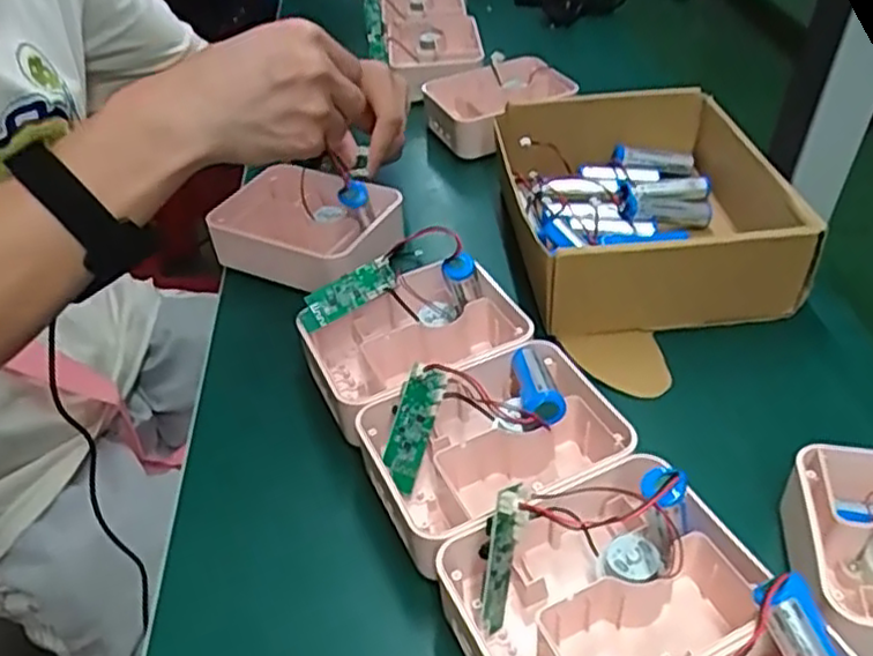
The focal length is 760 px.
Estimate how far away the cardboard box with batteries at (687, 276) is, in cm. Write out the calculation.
Endpoints: (511, 226), (826, 226)
Actual size ≈ 23.6 cm
Apparent size = 826 - 511 = 315 px
Depth = focal length * actual size / apparent size = 760 * 23.6 / 315 = 56.9 cm
